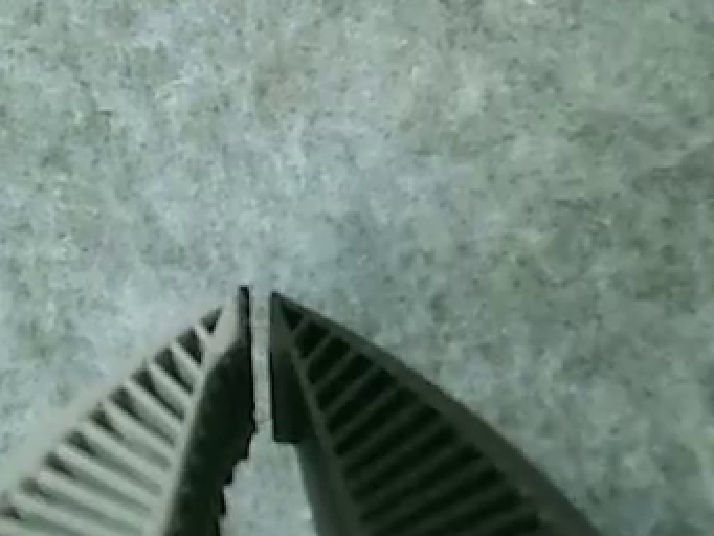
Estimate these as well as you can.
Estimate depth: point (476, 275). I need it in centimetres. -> 15.1 cm.
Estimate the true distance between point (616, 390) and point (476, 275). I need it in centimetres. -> About 2.7 cm apart.
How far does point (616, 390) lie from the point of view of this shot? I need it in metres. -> The depth is 0.147 m.
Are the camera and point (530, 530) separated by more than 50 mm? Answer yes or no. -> yes
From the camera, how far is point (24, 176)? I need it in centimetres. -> Its depth is about 16.0 cm.
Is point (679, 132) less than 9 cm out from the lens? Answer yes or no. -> no
